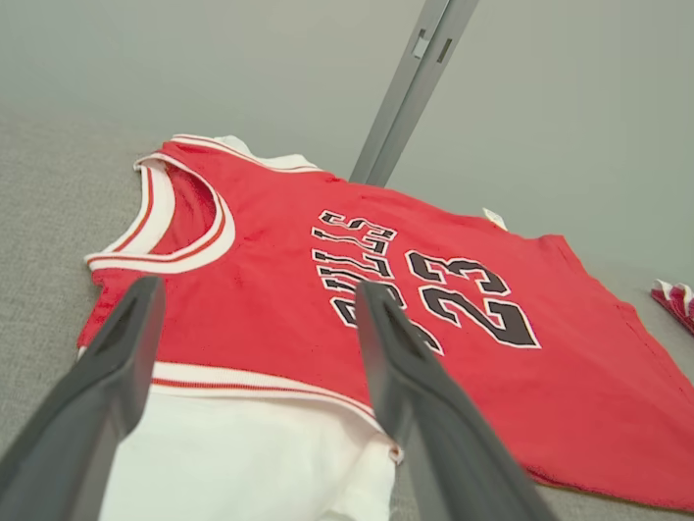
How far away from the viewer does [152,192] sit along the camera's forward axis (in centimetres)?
31.6

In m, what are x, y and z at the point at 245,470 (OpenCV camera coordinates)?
(-0.040, 0.085, 0.186)

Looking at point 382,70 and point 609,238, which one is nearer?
point 382,70

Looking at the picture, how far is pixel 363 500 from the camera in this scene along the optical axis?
175 mm

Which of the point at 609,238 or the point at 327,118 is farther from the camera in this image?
the point at 609,238

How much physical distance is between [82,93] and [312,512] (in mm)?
676

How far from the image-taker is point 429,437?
2.78 inches

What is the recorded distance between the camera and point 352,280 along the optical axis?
31.9cm

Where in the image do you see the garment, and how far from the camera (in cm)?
(449,325), 32.4 cm

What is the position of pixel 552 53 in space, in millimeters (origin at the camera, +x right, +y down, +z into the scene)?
(293, -302, 766)

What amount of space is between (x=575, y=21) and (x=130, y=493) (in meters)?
0.824

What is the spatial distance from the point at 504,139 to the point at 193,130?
1.620ft

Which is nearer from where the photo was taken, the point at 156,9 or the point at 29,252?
the point at 29,252

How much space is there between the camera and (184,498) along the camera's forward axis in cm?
17.0

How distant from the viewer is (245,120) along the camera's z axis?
2.335 ft

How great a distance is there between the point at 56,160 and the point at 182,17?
0.398 metres

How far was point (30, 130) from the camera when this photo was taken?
1.104ft

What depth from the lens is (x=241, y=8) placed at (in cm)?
62.7
